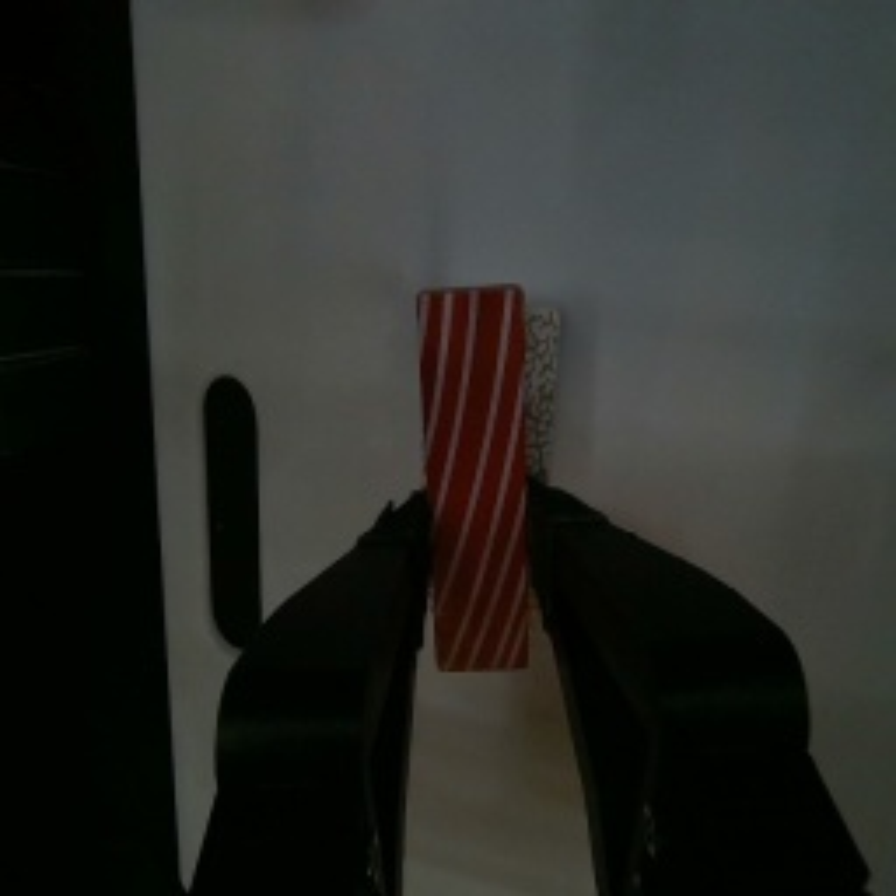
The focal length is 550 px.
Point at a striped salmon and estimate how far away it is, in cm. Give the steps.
Position in the image: (477, 474)
Edges: (425, 479), (526, 477)
Size in pixels = sqrt((526 - 425)^2 + (479 - 477)^2) = 101 px
Physical size: about 2.4 cm
Distance from the camera = focal length * physical size / size in pixels = 550 * 2.4 / 101 = 13.1 cm
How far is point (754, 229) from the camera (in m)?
0.152
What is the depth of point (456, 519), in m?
0.131
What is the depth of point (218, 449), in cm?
21.6
